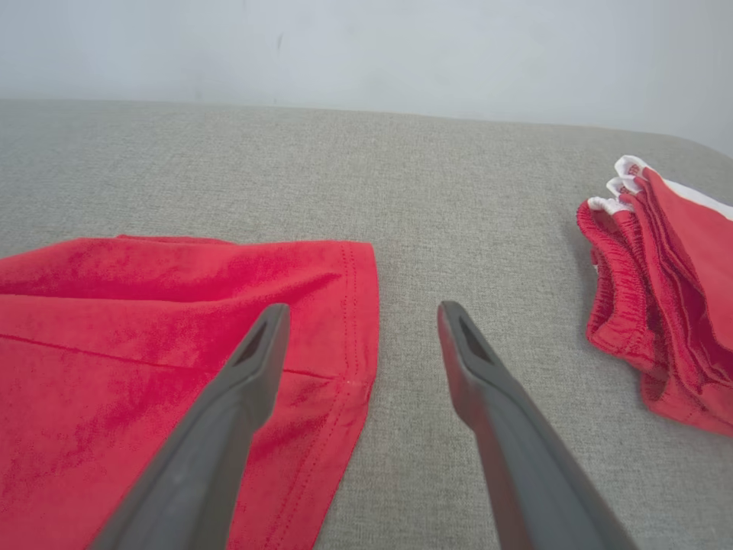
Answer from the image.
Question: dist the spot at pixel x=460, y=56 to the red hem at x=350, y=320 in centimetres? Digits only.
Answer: 38.0

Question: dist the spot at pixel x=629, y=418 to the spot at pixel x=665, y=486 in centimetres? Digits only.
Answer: 3.1

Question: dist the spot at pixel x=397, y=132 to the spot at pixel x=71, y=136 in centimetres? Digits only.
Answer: 26.0

